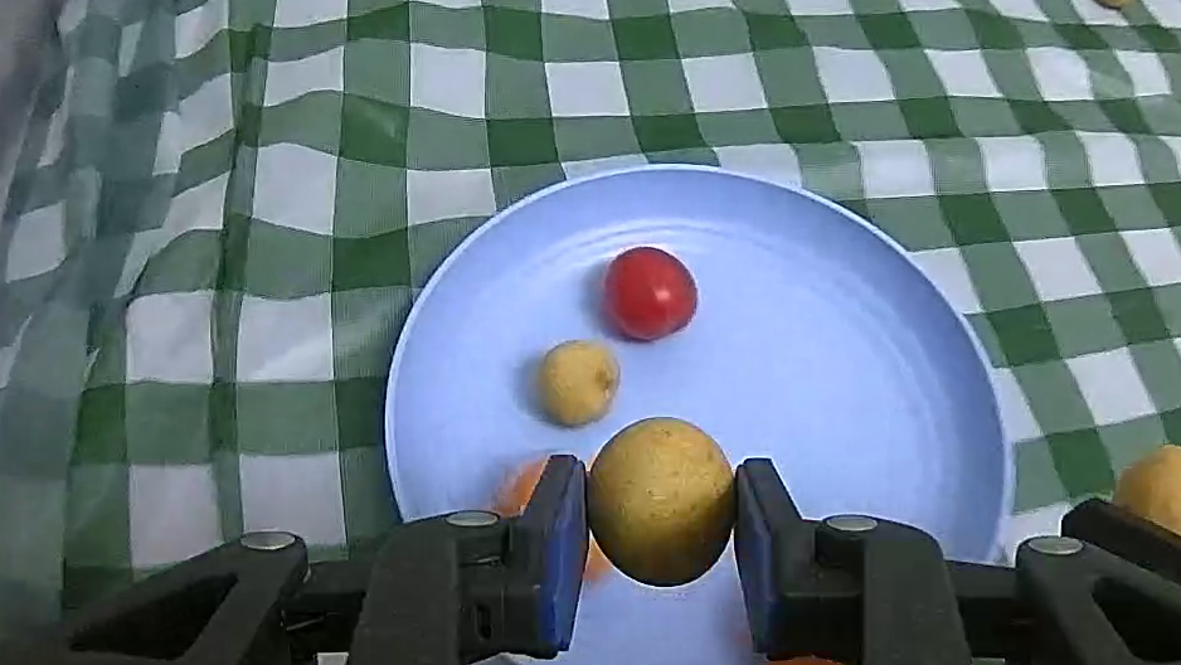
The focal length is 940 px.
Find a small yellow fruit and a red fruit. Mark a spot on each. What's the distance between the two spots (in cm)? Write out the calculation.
Small yellow fruit: pixel (579, 383), depth: about 28.3 cm
Red fruit: pixel (649, 291), depth: about 30.6 cm
Difference in the image plane: about 3.4 cm
Depth difference = 30.6 - 28.3 = 2.3 cm
Distance = sqrt(difference in the image plane^2 + depth difference^2) = sqrt(3.4^2 + 2.3^2) = 4.1 cm
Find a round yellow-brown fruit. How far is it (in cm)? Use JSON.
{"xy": [664, 484], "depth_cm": 13.0}
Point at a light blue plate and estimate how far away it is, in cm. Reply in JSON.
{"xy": [441, 320], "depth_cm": 29.2}
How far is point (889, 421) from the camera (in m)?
0.307
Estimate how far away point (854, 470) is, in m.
0.295
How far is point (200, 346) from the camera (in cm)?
27.5
